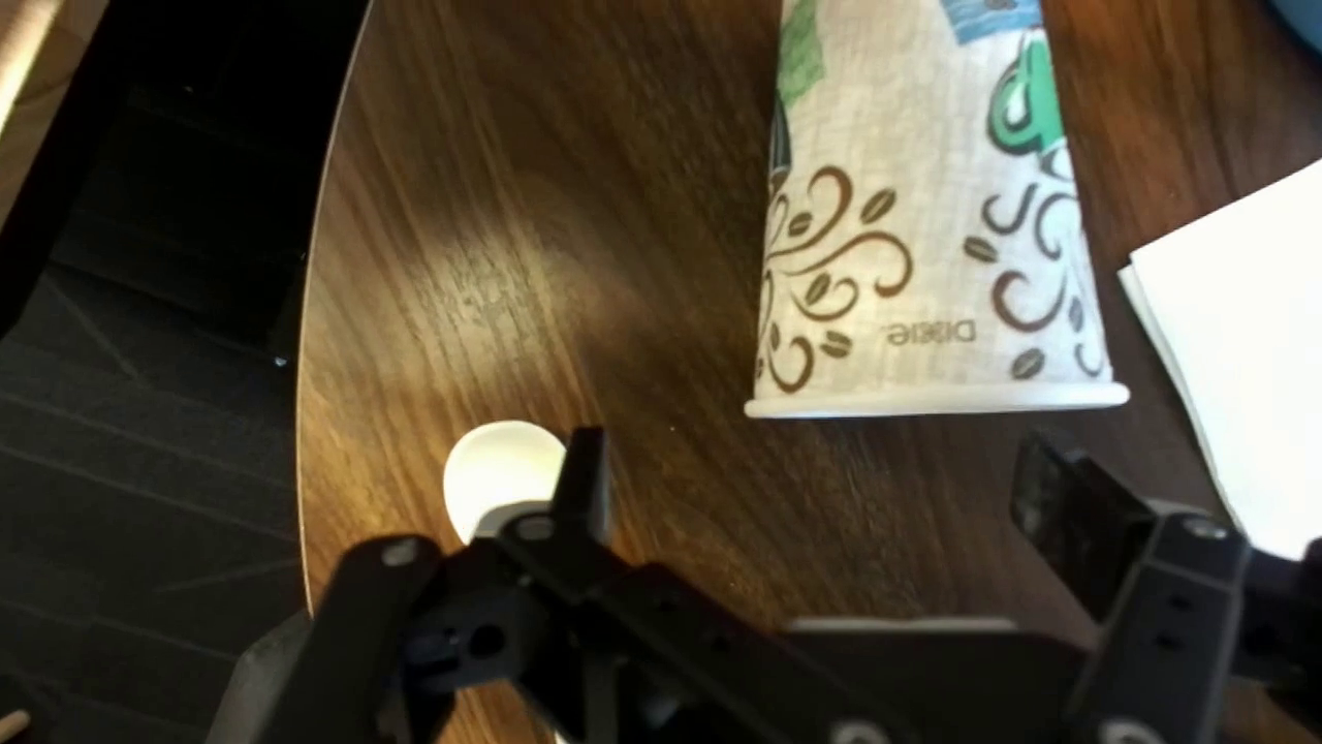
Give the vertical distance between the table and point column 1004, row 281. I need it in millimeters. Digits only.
82
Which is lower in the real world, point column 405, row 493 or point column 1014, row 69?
point column 405, row 493
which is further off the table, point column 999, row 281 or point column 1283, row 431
point column 999, row 281
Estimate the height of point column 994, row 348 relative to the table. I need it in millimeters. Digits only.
84
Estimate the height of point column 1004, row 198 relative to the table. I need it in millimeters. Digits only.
79
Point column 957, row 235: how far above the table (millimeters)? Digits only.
78
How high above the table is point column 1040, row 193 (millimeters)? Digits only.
79
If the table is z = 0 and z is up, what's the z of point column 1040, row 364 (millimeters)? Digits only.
86
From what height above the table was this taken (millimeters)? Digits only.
225
